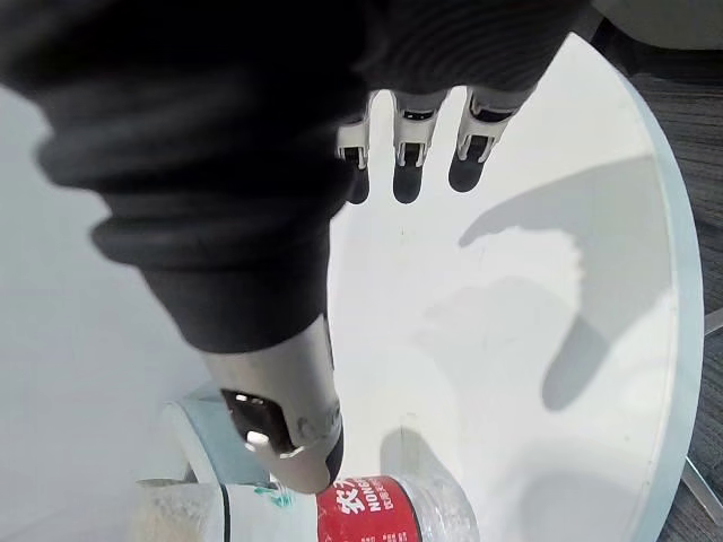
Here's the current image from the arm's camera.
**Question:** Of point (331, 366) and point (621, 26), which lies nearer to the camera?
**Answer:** point (331, 366)

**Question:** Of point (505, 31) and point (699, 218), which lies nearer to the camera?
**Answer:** point (505, 31)

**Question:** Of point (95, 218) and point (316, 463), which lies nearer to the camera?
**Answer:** point (316, 463)

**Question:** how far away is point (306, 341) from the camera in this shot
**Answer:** around 0.063 metres

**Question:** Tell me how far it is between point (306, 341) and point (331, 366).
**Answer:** around 0.013 metres

